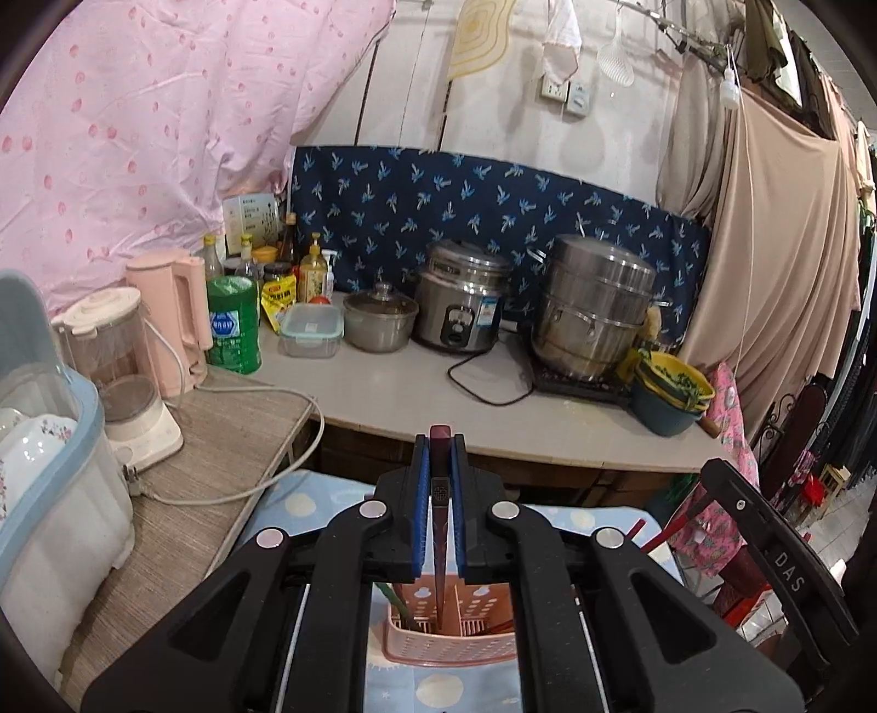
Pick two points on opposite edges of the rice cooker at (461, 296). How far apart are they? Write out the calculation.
Real size: about 22.2 cm
Edge pixels: (417, 288), (503, 305)
Apparent size = sqrt((503 - 417)^2 + (305 - 288)^2) = 88 px
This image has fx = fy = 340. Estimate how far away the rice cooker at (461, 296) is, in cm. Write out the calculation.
Distance = focal length * real size / apparent size = 340 * 22.2 / 88 = 85.8 cm
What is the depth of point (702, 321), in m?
0.885
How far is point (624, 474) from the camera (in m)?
0.763
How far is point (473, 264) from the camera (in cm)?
77.6
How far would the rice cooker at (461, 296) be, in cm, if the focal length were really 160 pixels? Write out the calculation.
Distance = focal length * real size / apparent size = 160 * 22.2 / 88 = 40.4 cm
